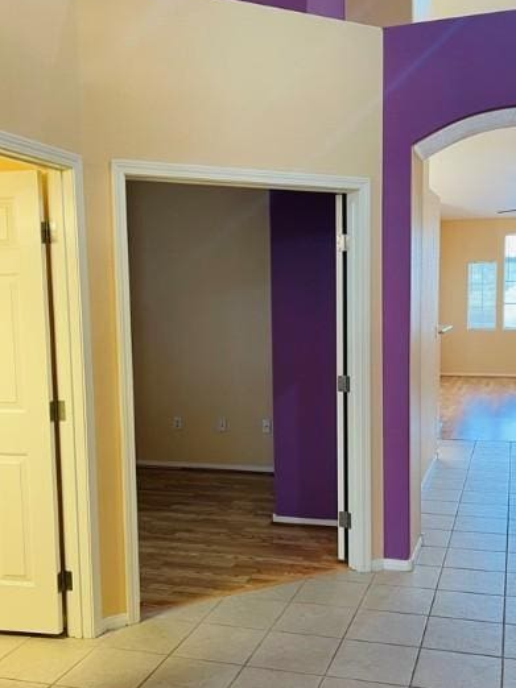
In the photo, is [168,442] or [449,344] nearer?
[168,442]

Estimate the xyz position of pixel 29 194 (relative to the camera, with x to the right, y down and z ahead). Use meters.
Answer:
(-0.96, -0.63, 3.06)

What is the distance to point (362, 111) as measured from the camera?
12.1ft

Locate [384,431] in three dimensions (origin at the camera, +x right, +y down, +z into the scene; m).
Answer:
(0.70, 0.48, 3.85)

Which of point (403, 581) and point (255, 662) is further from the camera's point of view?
point (403, 581)

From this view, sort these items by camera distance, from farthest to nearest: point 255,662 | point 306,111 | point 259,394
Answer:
1. point 259,394
2. point 306,111
3. point 255,662

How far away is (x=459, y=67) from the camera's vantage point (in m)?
3.61

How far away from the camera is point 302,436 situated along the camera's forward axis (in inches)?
183

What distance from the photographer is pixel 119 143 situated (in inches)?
125

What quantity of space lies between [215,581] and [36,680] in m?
1.16

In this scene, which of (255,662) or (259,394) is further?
(259,394)

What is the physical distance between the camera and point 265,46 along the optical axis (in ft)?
11.3

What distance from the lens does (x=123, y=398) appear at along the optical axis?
10.7 feet

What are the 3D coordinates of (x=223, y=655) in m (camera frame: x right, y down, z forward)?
(-0.15, 1.34, 3.02)

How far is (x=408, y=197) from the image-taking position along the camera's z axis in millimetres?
3755

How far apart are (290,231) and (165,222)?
82.7 inches

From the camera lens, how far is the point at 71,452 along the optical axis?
315cm

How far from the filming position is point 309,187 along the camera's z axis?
11.9 ft

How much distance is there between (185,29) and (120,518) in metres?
2.26

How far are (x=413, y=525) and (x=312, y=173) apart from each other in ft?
6.69

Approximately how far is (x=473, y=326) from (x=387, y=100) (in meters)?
9.24

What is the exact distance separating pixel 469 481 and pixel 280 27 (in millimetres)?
3822

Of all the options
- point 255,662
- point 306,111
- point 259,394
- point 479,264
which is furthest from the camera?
point 479,264
